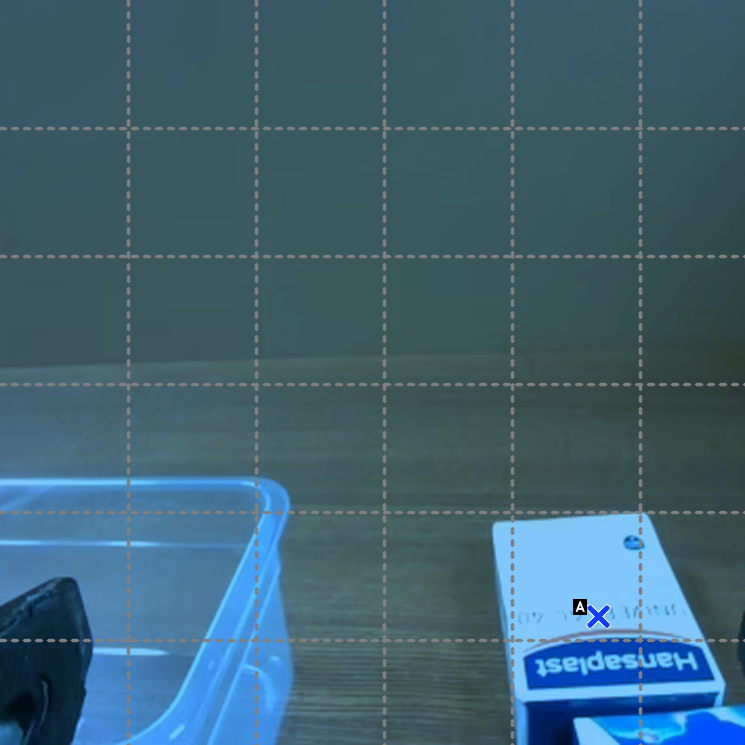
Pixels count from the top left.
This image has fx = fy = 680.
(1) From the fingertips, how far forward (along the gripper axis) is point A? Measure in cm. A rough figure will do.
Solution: Approximately 15 centimetres.
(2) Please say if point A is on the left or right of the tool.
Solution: Right.
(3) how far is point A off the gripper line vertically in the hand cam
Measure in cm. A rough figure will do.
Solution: 15 centimetres down.
